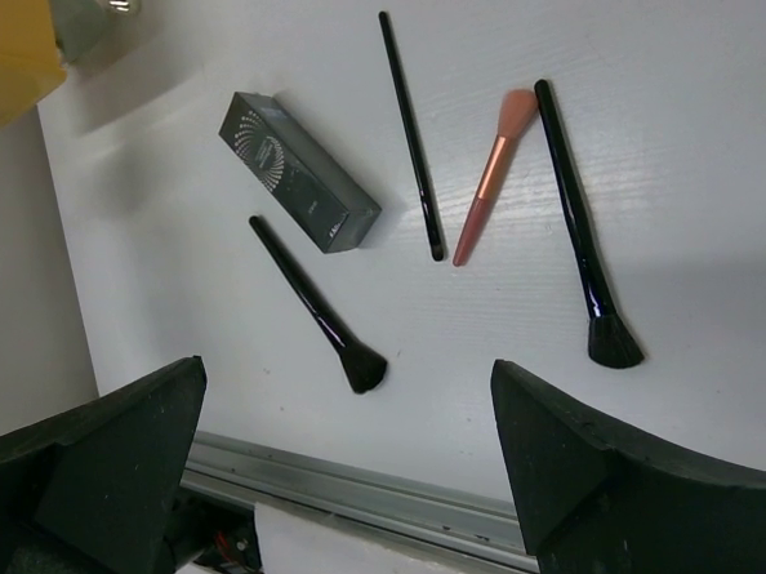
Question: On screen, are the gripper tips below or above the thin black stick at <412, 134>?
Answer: below

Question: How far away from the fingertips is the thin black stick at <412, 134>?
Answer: ~24.6 centimetres

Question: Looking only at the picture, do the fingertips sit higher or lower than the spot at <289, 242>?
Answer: lower

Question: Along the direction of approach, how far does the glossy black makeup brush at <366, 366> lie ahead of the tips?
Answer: ~14.5 centimetres

